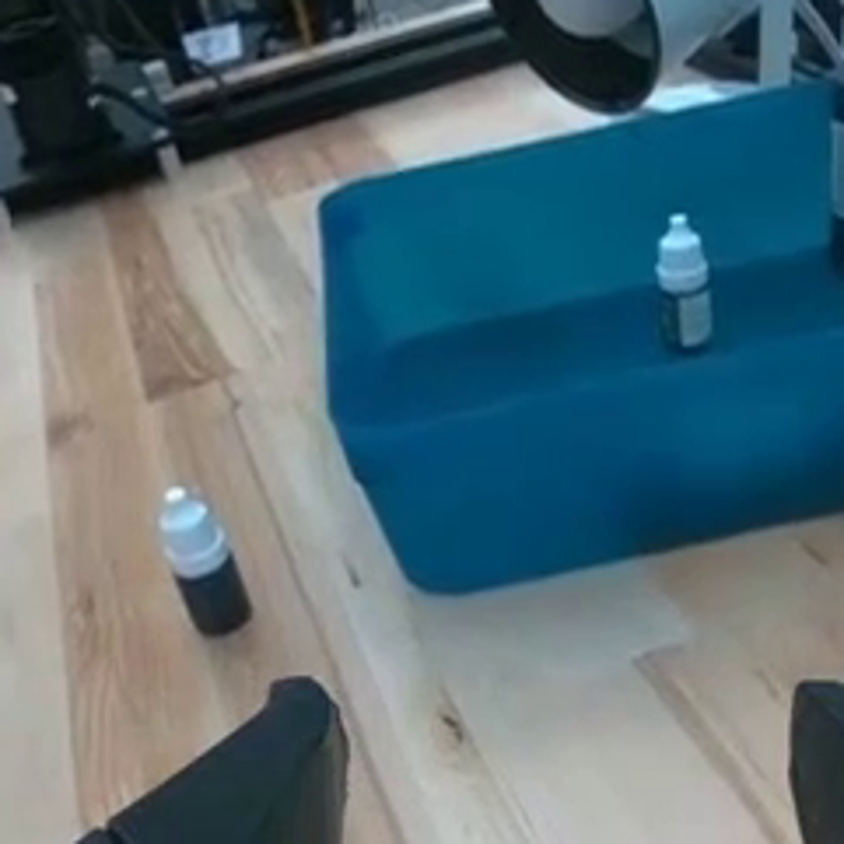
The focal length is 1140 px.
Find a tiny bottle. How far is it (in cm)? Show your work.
Position in the image: (197, 551)
Edge pixels: (172, 487), (229, 630)
Apparent span = √((229 - 172)² + (630 - 487)²) = 154 px
Actual span ≈ 4.8 cm
Depth = focal length · actual span / apparent span = 1140 · 4.8 / 154 = 35.5 cm
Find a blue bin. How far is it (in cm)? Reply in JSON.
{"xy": [555, 450], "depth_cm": 31.1}
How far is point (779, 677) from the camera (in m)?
0.30
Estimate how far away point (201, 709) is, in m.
0.33
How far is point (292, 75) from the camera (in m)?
0.77
